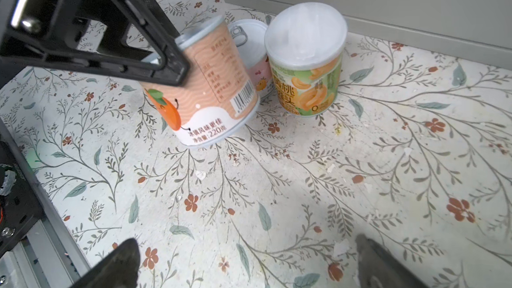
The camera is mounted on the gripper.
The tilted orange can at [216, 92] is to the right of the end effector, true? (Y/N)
N.
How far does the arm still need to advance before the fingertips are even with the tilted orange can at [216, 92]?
~74 mm.
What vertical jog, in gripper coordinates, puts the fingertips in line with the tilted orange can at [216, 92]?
41 mm up.
